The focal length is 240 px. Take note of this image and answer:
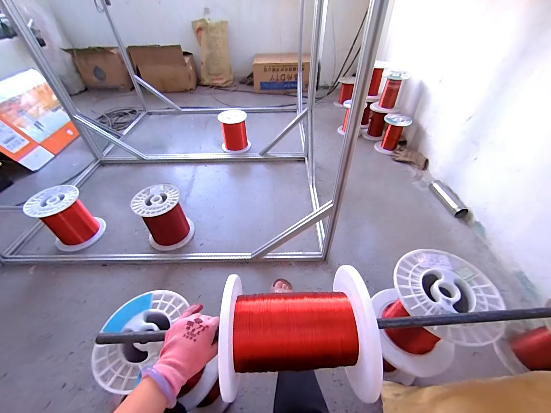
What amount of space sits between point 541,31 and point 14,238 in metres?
2.29

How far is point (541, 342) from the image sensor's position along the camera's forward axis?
0.68 meters

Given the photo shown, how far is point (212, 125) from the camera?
6.522 ft

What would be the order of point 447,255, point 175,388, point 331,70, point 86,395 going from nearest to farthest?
1. point 175,388
2. point 447,255
3. point 86,395
4. point 331,70

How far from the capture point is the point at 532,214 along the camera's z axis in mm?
915

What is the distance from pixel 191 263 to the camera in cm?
106.2

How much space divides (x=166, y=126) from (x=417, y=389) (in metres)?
2.20

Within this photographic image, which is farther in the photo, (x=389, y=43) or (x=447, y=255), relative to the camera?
(x=389, y=43)

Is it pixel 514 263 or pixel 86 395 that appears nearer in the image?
pixel 86 395

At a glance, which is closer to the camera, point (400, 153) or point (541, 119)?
point (541, 119)

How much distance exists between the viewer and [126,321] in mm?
456

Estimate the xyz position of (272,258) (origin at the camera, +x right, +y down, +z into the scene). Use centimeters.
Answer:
(-1.2, 22.6, 104.0)

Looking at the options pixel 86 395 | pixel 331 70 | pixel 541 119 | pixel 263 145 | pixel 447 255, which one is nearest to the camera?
pixel 447 255

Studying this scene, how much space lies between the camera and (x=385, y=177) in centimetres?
148.9

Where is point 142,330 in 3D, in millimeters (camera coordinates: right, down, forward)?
(-249, 233, 449)

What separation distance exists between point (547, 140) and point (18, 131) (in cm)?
267.9

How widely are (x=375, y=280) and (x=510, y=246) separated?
0.57 meters

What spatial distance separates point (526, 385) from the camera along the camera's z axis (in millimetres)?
422

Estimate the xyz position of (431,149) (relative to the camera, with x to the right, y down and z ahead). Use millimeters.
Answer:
(942, -344, 1442)

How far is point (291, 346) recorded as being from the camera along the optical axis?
384 millimetres

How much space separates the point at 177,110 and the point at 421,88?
1.95 metres

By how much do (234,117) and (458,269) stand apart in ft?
4.84

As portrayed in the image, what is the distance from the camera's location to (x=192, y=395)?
1.768ft
